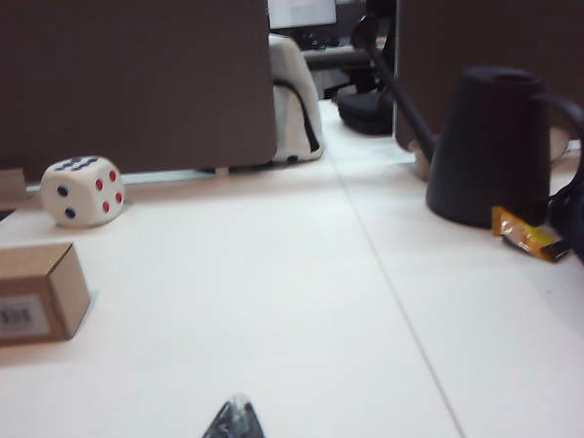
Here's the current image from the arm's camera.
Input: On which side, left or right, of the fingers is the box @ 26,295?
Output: Looks like left.
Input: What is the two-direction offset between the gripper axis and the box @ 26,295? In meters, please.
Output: It's 0.205 m left and 0.155 m down.
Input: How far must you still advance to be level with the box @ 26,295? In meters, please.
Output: 0.219 m in the pointing direction.
